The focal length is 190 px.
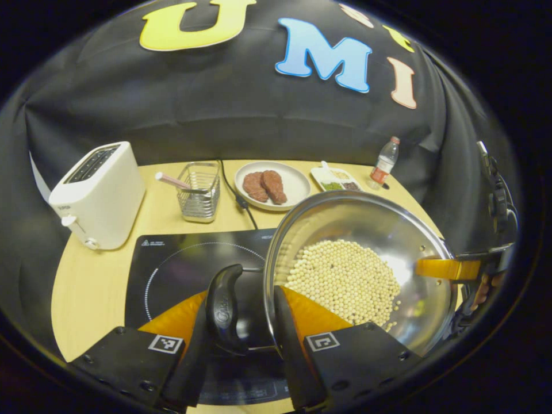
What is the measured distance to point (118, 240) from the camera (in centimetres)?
26.9

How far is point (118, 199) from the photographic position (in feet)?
0.893

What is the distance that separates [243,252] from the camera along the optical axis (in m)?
0.294

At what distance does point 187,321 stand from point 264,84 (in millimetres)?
620

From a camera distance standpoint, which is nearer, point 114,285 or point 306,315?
point 306,315

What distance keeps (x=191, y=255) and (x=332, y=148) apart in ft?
2.129

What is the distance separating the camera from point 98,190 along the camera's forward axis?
20.0 centimetres

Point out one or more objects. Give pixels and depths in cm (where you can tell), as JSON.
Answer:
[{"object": "white toaster", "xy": [100, 192], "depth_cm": 20.9}, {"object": "black induction cooktop", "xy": [178, 270], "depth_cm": 24.5}, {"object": "wire basket", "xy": [200, 192]}]

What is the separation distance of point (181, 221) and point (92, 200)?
0.215 metres

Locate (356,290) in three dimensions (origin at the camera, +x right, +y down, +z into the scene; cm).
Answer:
(10.8, 11.7, 19.6)

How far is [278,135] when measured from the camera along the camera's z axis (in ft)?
1.928

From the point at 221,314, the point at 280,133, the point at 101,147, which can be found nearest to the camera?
the point at 221,314

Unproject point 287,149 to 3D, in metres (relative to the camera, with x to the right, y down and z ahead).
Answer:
(0.046, -0.233, 0.635)

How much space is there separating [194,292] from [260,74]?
63.1 centimetres

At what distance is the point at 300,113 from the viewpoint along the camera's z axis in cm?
54.3

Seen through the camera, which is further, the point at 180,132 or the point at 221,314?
the point at 180,132

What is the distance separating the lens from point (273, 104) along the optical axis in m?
0.502

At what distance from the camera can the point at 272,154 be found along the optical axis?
0.638m
